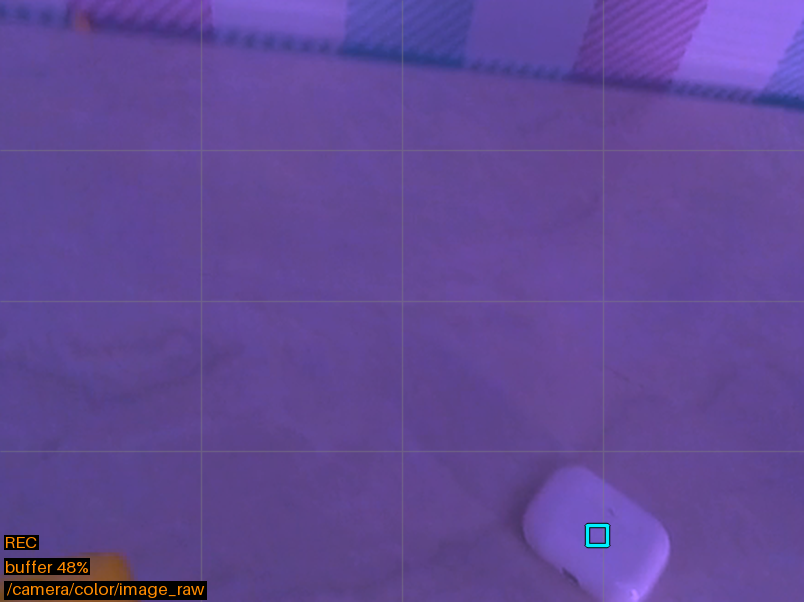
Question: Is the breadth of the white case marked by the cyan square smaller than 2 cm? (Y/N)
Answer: N

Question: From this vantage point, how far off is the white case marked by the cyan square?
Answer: Close to 29.5 cm.

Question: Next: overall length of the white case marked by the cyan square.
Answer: Around 6.1 cm long.

